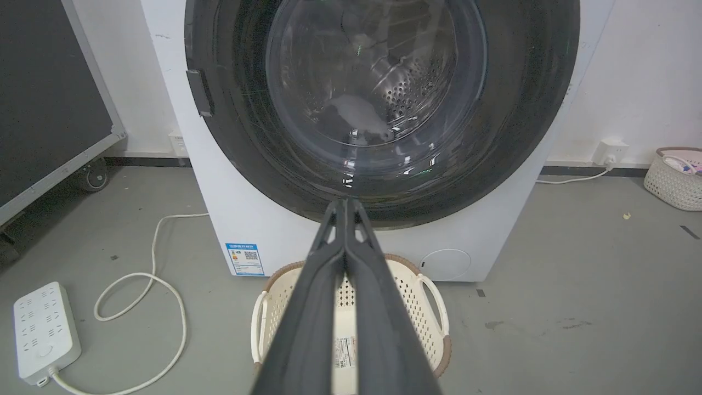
[INFO] the point at (425, 273) vs the point at (130, 55) nearer: the point at (425, 273)
[INFO] the point at (115, 166) depth estimate: 44.8 inches
[INFO] camera-to-point at (134, 201) distance: 37.2 inches
[INFO] the point at (312, 20) camera depth: 14.2 inches
[INFO] the point at (581, 271) or the point at (73, 328) farther away: the point at (581, 271)
